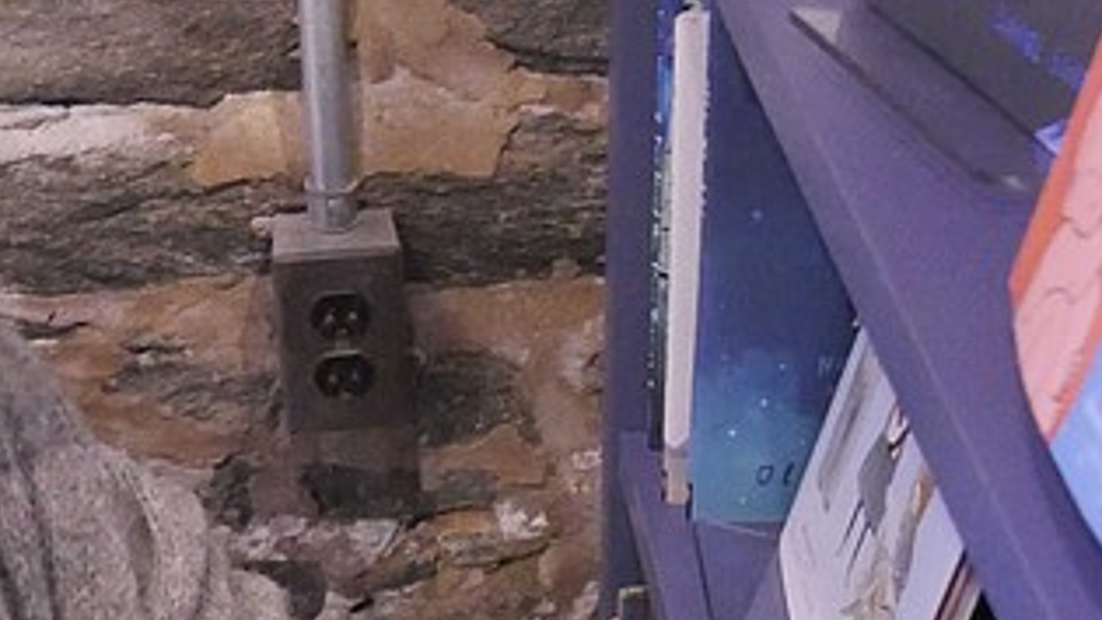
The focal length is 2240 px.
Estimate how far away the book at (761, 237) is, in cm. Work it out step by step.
Endpoints: (722, 29), (699, 524)
Real span ≈ 27.7 cm
Span in the image = sqrt((722 - 699)^2 + (524 - 29)^2) = 496 px
Distance = focal length * real span / span in the image = 2240 * 27.7 / 496 = 125.1 cm
